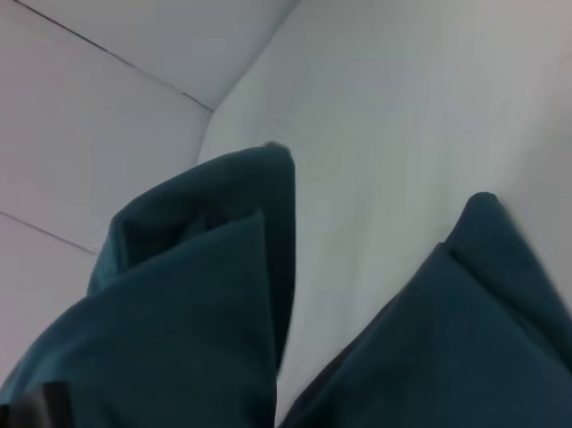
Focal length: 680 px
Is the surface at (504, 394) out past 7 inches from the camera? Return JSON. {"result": true}
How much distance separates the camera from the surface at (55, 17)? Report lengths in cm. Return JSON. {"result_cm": 119.1}
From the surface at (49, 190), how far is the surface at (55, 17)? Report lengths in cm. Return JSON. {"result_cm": 32.2}
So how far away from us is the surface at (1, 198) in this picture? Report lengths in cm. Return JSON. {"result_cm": 104.1}
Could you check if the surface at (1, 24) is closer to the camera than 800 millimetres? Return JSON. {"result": false}
